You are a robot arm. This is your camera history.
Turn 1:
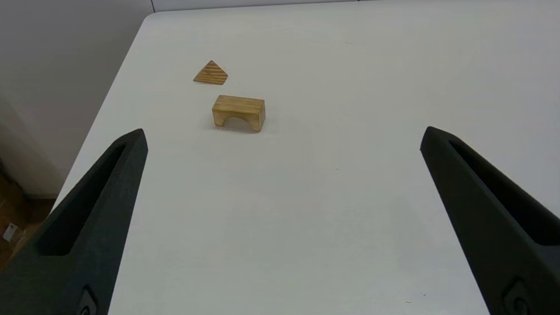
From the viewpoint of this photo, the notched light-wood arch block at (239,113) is 17.5in away.
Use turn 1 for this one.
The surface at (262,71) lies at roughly 21.9in from the camera.
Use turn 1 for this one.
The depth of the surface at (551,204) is 15.0in.
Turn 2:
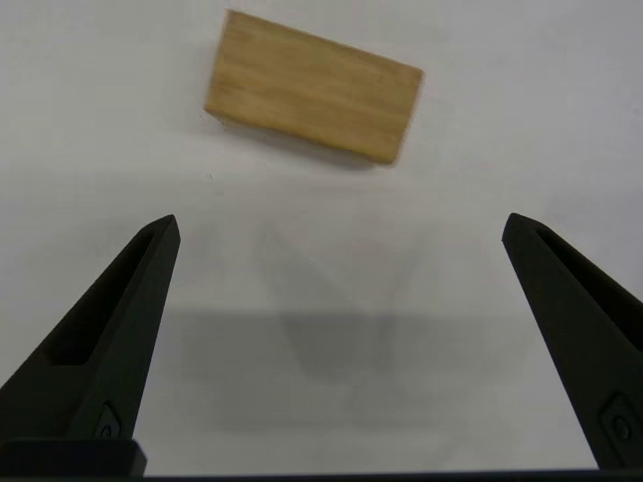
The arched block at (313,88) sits 4.9in from the camera.
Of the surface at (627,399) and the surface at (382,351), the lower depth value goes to the surface at (627,399).
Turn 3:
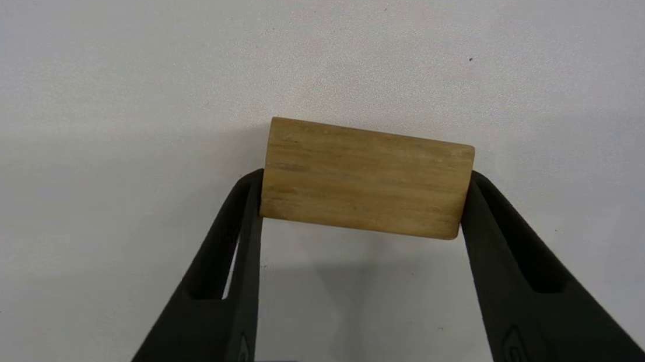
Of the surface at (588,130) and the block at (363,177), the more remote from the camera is the surface at (588,130).
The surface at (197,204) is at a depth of 5.5in.
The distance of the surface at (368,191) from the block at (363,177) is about 0.2in.
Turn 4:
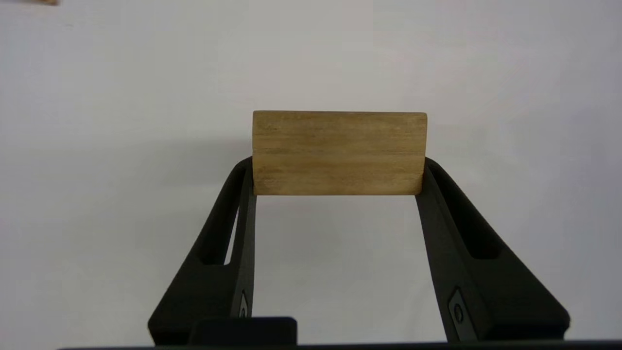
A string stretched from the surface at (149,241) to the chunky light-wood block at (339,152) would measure 7.9in.
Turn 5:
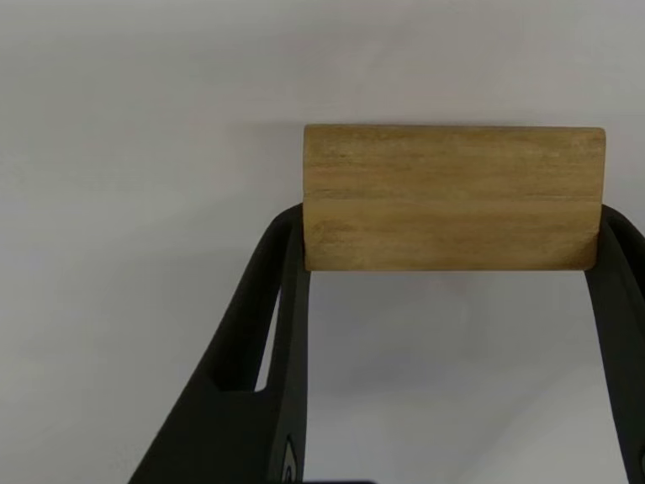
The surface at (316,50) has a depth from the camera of 5.2in.
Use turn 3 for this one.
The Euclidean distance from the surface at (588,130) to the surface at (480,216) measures 2.8in.
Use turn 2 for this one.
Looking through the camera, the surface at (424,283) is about 6.7in away.
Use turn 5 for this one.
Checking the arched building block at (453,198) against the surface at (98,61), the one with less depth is the arched building block at (453,198).
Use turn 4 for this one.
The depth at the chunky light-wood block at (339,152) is 4.5in.
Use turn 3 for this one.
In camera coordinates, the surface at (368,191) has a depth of 4.5in.
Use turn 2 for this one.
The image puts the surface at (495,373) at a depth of 7.0in.
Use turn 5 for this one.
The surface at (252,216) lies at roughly 5.9in from the camera.
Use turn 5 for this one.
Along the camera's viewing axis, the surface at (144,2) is 5.1in out.
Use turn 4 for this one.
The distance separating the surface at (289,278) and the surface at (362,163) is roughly 6.8in.
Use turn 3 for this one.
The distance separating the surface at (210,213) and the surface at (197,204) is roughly 0.2in.
